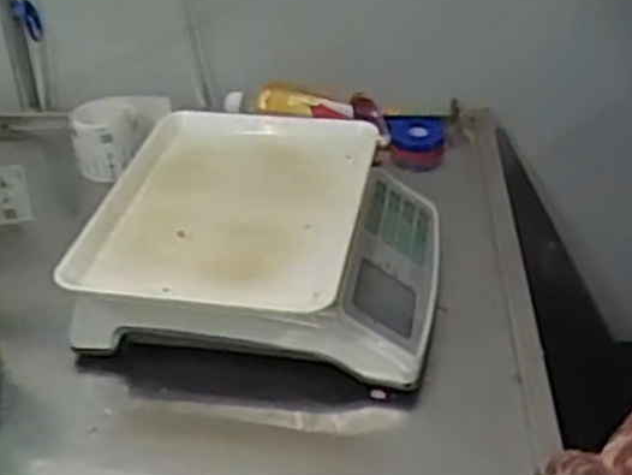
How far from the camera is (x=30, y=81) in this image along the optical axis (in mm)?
1068

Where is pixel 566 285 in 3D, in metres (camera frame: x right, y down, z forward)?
(0.299, 0.057, 1.074)

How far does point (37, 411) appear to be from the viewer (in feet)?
2.75

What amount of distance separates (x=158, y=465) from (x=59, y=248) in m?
0.35

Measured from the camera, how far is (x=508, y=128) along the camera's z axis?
996 millimetres

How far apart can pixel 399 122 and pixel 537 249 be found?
239mm

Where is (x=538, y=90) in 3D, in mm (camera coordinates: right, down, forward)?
(238, -156, 961)

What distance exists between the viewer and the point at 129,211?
730 millimetres

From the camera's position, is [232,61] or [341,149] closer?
[341,149]

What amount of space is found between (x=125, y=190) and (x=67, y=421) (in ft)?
0.82

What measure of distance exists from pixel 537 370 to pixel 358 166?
9.20 inches

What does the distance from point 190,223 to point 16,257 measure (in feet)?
0.89

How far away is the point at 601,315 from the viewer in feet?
3.54

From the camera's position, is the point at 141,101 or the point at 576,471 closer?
the point at 576,471

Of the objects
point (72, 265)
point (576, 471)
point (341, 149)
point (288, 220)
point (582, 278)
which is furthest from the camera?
point (582, 278)

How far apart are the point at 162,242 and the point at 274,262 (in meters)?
0.09

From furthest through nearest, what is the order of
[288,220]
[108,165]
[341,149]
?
[108,165], [341,149], [288,220]

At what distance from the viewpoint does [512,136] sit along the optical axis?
3.295ft

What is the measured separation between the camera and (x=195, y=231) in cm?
71.6

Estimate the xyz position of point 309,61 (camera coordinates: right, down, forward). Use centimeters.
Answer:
(-0.9, -23.0, 117.3)

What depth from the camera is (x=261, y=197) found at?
0.76 m

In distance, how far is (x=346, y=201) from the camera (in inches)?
29.19

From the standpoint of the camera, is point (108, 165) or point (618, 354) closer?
point (108, 165)
